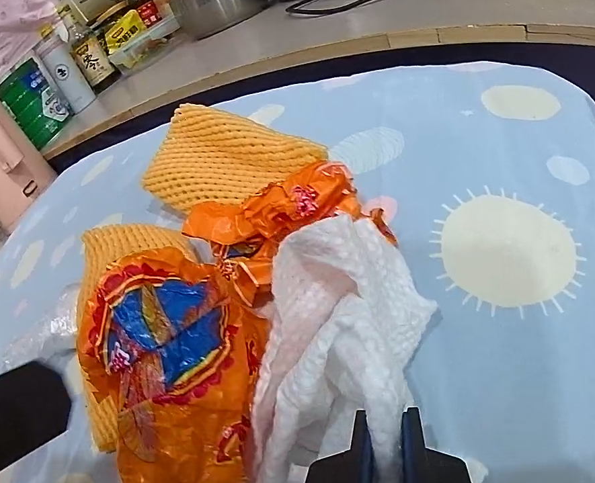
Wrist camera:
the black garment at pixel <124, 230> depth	not found
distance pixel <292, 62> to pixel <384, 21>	3.8 inches
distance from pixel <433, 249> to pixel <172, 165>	7.2 inches
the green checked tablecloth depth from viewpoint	not in view
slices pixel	not in view
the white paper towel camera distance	4.7 inches
